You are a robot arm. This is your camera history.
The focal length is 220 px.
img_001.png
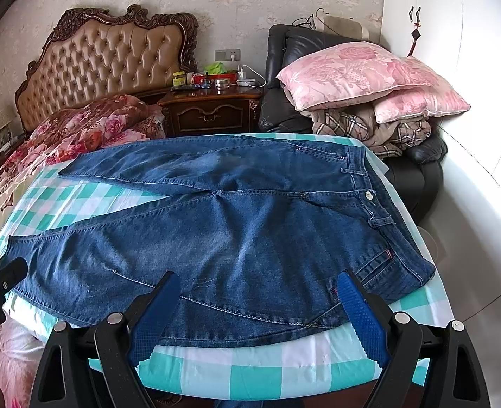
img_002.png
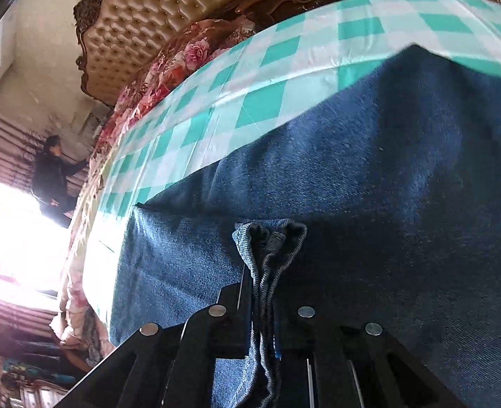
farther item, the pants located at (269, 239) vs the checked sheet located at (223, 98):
the checked sheet
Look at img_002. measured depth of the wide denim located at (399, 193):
89 mm
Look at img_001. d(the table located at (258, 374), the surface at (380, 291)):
198 mm
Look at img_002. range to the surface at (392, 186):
92 mm
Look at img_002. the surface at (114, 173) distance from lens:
569 mm
